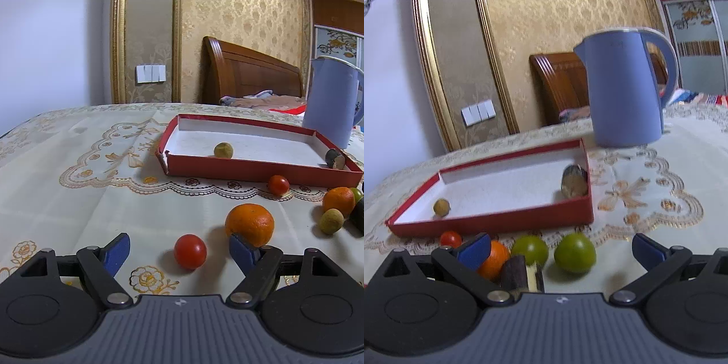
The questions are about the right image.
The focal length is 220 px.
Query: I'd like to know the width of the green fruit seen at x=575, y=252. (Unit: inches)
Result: 1.3 in
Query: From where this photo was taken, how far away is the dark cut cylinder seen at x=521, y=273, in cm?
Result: 14.7 cm
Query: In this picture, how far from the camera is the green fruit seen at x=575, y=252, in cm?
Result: 16.3 cm
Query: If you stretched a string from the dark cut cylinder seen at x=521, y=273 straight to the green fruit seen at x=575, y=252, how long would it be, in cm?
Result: 4.5 cm
